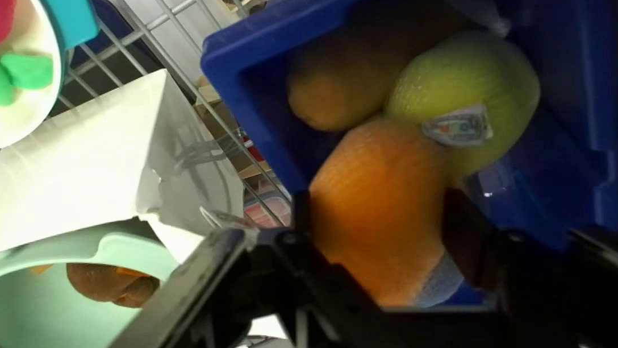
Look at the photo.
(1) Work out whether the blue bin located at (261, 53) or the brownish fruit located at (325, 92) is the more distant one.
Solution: brownish fruit
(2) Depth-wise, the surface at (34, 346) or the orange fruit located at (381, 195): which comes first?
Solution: orange fruit located at (381, 195)
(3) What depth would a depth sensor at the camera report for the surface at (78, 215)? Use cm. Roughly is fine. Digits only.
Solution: 19
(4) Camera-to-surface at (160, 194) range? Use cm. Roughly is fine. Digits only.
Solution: 20
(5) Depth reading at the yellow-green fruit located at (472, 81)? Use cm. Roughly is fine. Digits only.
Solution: 17
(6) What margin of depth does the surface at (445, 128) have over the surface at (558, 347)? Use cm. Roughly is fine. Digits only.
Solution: 10
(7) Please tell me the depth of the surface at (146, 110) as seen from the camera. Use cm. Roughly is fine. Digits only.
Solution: 25
